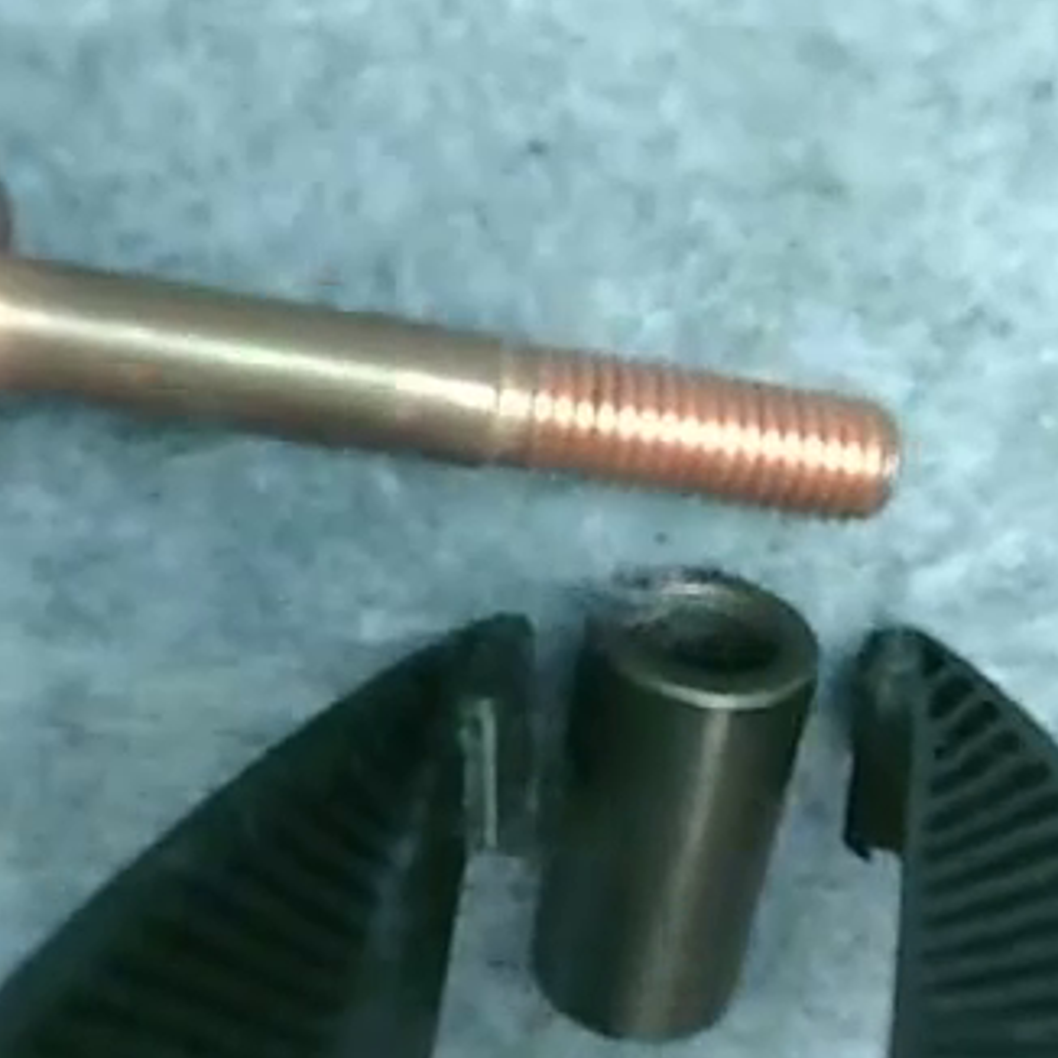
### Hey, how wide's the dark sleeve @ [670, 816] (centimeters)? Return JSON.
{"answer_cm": 1.7}

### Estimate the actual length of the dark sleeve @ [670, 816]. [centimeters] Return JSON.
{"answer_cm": 3.7}

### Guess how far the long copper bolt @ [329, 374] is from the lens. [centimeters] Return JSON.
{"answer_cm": 10.1}

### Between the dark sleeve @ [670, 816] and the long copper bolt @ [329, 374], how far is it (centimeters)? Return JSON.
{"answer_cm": 4.0}

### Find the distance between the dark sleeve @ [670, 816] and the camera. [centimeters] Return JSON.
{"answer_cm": 10.7}

